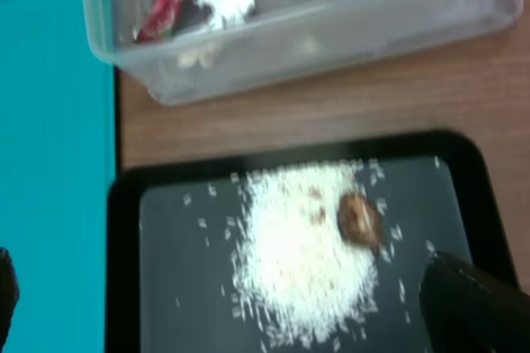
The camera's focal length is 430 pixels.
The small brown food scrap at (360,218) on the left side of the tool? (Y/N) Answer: N
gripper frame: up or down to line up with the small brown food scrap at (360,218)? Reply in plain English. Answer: To aim directly at the small brown food scrap at (360,218), the end effector must shift, in its own frame, down.
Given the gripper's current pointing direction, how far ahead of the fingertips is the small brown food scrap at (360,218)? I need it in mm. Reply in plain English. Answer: The approach depth from the fingertips to the small brown food scrap at (360,218) is about 169 mm.
